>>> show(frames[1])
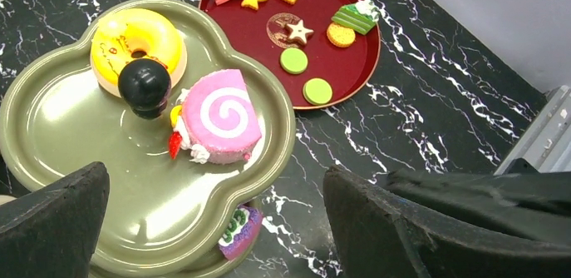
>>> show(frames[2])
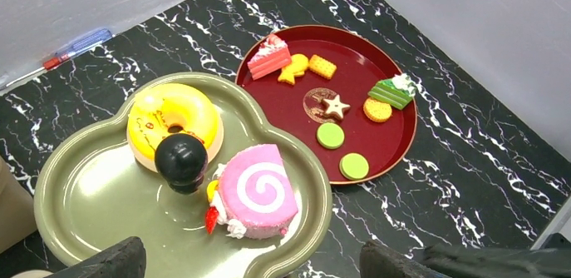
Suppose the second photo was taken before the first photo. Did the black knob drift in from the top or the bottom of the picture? the bottom
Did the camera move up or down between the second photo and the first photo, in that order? down
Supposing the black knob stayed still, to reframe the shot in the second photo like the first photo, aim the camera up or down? down
